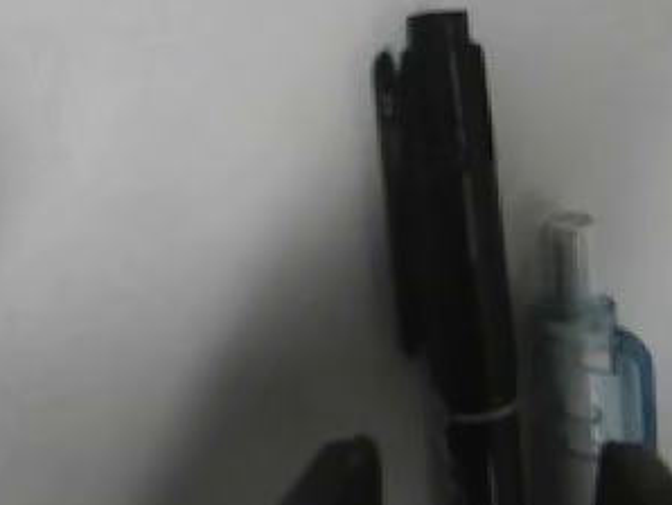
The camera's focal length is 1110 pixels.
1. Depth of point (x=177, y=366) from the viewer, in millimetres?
143 millimetres, roughly.
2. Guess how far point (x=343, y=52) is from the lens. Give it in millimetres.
That's 136 millimetres.
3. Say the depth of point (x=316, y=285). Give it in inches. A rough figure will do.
6 inches, roughly.
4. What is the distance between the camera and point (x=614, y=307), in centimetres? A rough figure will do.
Close to 14 centimetres.
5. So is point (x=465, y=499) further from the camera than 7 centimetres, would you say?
Yep
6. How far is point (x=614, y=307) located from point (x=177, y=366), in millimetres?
Around 56 millimetres.
